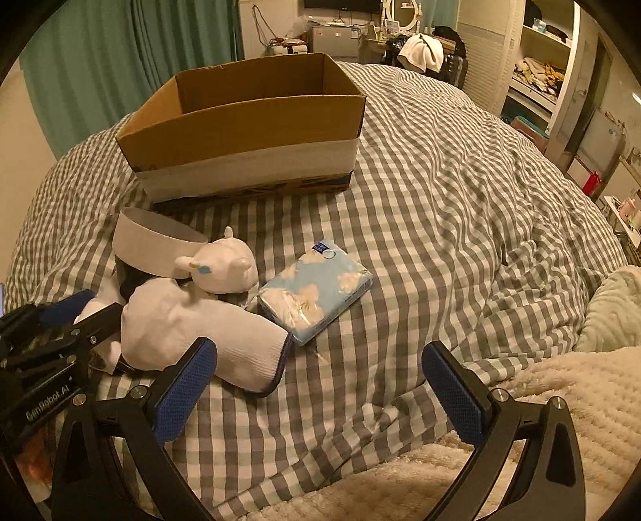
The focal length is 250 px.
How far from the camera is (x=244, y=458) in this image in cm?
12.3

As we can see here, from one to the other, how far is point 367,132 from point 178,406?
1.227ft

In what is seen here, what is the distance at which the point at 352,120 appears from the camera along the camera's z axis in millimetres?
178

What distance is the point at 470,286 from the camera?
20.8 cm

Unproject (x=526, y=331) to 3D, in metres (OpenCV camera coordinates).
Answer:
(0.186, 0.056, 0.160)

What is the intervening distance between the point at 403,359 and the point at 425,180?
207 millimetres

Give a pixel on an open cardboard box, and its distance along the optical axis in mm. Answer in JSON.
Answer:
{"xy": [248, 132], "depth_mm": 169}

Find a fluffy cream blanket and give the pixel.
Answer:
(540, 397)

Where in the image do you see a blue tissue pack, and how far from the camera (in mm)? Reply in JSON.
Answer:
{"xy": [316, 289], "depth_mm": 171}

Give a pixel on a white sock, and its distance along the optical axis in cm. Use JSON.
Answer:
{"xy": [200, 325], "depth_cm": 14.1}

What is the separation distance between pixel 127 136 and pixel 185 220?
118 millimetres

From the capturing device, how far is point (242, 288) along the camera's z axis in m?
0.182

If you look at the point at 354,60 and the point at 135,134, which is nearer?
the point at 135,134

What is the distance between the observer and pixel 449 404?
0.076 metres

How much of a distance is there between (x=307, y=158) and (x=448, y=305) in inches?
7.01

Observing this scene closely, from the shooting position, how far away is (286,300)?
0.168m

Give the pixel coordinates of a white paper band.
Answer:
(152, 244)

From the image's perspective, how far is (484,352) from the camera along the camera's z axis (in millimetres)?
170

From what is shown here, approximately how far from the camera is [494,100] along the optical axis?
63.34 inches

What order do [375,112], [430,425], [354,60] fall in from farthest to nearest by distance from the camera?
[354,60] > [375,112] > [430,425]

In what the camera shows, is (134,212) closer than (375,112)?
Yes

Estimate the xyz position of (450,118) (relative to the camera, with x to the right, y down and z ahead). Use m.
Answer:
(0.267, -0.307, 0.387)

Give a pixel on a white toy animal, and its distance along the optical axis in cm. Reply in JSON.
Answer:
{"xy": [224, 264], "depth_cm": 16.2}
